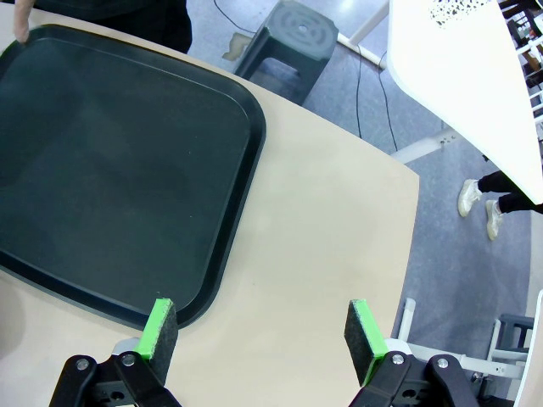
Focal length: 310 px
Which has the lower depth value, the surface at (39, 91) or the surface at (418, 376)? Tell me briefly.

I'd say the surface at (418, 376).

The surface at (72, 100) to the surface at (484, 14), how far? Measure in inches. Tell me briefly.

About 34.7 inches, straight-line.

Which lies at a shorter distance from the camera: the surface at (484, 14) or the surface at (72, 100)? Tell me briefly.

The surface at (72, 100) is nearer.

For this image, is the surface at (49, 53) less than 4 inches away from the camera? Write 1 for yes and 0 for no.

0

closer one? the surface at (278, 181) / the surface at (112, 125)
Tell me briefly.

It looks like the surface at (112, 125) is nearer.

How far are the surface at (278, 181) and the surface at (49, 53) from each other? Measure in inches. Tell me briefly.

Somewhere around 12.4 inches.

